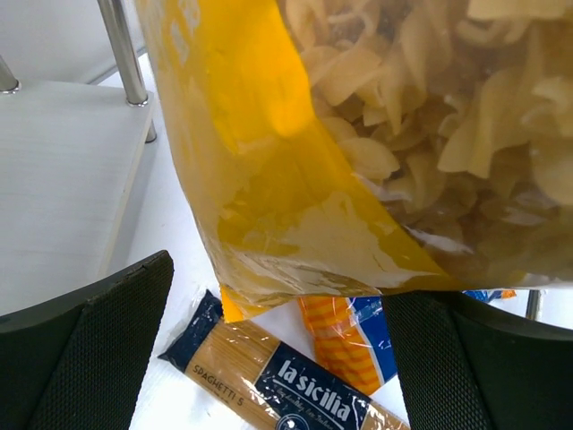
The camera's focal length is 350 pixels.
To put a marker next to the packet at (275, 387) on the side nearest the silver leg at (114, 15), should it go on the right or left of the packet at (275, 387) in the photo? left
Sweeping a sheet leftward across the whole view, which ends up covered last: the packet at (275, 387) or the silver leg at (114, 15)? the silver leg
